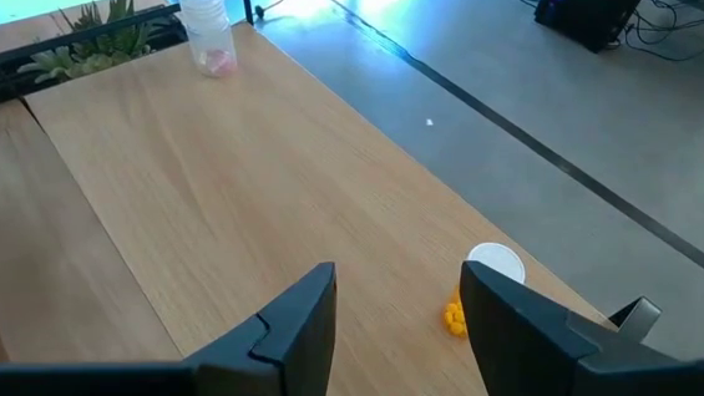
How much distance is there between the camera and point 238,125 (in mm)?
310

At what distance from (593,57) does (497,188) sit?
3.998ft

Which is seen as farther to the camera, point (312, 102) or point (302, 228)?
point (312, 102)

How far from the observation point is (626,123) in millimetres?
1835

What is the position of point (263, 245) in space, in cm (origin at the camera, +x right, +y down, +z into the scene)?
(-5.4, 2.9, 24.8)

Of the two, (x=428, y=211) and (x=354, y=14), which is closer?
(x=428, y=211)

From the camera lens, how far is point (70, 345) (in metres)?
0.341

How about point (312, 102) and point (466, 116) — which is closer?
point (312, 102)

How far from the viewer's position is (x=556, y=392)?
62mm

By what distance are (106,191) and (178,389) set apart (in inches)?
10.75

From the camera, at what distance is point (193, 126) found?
30.7 cm

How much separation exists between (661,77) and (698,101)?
215 millimetres

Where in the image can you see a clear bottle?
[209,34]

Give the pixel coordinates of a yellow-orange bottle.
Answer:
(455, 318)

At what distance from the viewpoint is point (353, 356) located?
0.691ft

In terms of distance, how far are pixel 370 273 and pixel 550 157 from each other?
1.650 meters

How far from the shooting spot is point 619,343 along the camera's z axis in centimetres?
6.2

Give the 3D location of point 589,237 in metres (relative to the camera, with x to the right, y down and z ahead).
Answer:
(0.865, 0.142, 1.426)

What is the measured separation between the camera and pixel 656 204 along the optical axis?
60.70 inches
